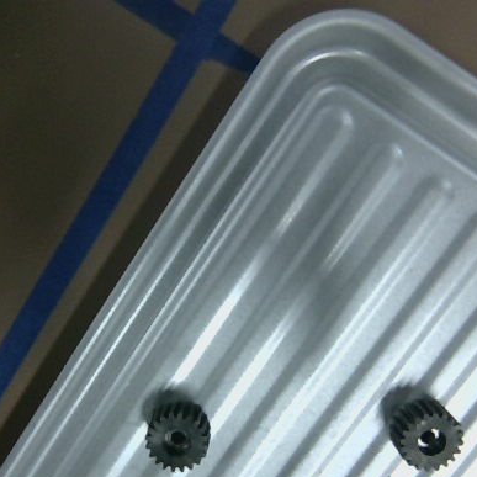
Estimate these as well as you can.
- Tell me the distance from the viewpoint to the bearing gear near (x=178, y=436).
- 19.7 centimetres
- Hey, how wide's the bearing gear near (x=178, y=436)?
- 2.1 centimetres
